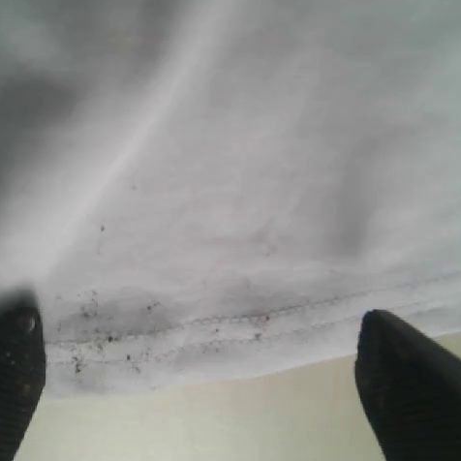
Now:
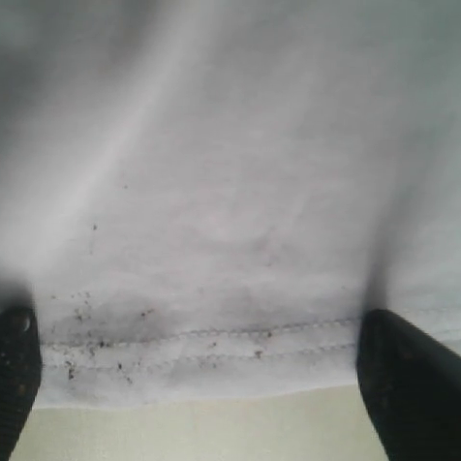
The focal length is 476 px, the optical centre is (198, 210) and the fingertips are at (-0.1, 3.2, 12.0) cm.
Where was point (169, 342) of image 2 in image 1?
[175, 331]
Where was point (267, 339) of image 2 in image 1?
[265, 322]
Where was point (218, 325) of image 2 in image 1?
[220, 313]
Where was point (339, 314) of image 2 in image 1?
[328, 295]
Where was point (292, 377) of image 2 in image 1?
[288, 354]
